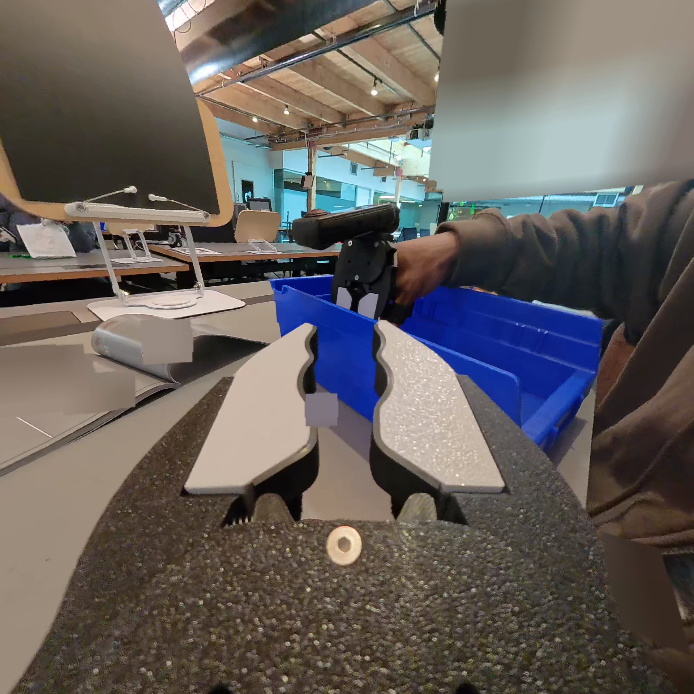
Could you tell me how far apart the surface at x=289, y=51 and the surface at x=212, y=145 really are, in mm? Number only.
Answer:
5427
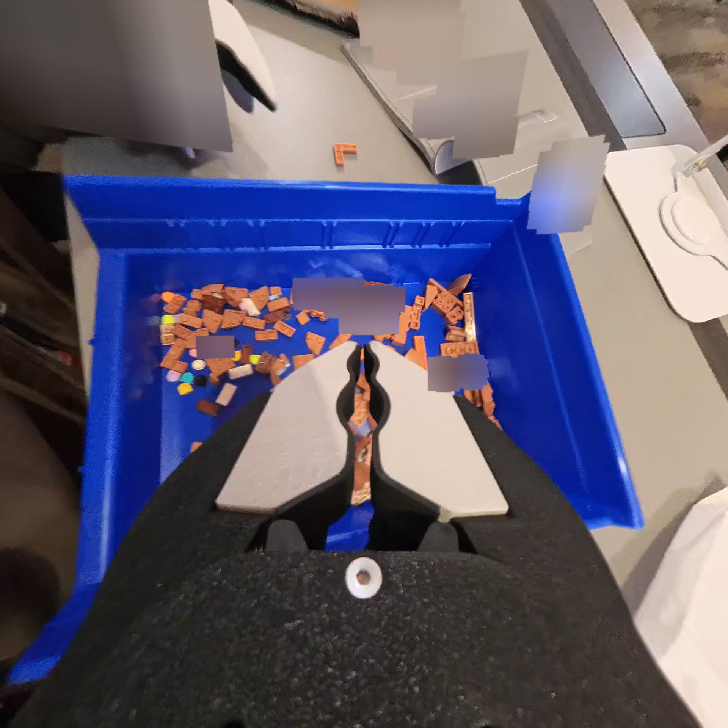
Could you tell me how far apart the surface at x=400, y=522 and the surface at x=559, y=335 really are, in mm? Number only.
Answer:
181
